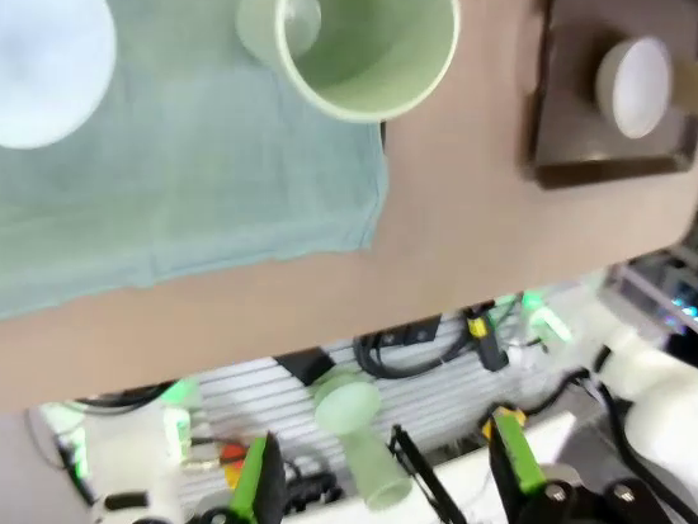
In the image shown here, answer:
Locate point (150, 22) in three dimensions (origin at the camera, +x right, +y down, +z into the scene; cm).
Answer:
(-12.8, -15.6, 25.2)

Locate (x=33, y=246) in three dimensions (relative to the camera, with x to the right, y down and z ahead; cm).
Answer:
(-23.4, -1.3, 28.7)

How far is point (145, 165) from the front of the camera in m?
0.311

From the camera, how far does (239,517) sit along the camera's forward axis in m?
0.092

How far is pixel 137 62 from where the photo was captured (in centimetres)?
26.8

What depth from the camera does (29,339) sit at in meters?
0.337

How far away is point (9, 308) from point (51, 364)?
0.076 metres

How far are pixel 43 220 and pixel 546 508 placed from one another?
342 millimetres

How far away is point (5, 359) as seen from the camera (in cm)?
33.2

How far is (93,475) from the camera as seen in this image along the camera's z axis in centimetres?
44.8

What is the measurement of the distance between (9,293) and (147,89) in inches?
7.77

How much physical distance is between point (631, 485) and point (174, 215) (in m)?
0.335

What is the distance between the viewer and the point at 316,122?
34.9 cm

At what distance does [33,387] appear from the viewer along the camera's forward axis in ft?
1.174

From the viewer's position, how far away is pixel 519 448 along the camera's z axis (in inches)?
4.31

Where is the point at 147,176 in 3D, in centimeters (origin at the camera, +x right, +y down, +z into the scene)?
(-14.8, -6.3, 31.5)
